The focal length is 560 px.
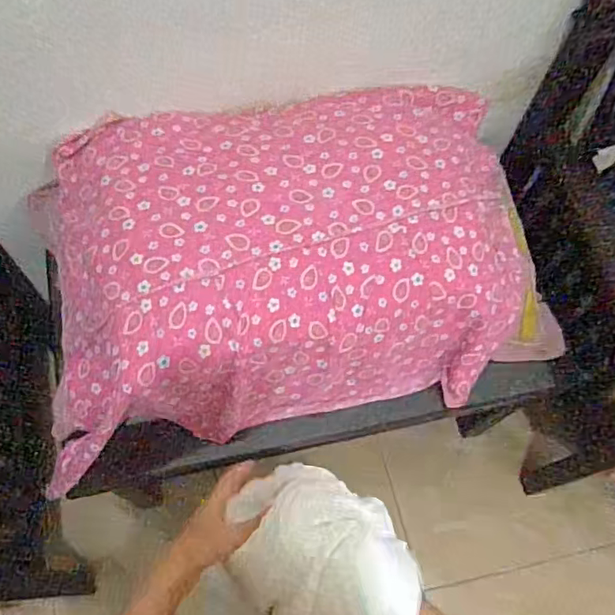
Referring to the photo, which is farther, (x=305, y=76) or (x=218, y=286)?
(x=305, y=76)

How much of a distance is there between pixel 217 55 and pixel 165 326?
652mm

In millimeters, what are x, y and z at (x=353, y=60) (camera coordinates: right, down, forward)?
(85, -474, 1147)

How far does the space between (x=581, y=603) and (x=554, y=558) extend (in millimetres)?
108

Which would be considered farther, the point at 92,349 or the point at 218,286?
the point at 92,349

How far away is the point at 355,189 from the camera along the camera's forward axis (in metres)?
0.826

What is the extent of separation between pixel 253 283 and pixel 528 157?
67.4cm

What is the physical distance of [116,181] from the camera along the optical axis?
0.817m

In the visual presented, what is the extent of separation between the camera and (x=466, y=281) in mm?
832

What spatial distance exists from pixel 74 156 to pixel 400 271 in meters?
0.518

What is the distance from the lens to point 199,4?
1.071 m

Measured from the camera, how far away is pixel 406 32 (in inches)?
43.51

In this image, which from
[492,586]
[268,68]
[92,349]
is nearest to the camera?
[92,349]

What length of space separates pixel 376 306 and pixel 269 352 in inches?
6.33

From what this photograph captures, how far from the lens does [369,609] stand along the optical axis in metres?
0.380

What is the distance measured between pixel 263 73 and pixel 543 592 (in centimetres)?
126.9

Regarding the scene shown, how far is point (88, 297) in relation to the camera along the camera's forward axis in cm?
79.5

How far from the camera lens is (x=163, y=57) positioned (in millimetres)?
1101

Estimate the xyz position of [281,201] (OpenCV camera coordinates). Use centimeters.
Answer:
(-3.8, -14.5, 79.9)

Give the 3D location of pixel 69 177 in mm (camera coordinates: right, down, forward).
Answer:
(-361, -196, 852)

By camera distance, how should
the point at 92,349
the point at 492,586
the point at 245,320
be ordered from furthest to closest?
1. the point at 492,586
2. the point at 92,349
3. the point at 245,320

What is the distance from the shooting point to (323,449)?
123.7 cm

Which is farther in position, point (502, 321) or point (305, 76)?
point (305, 76)
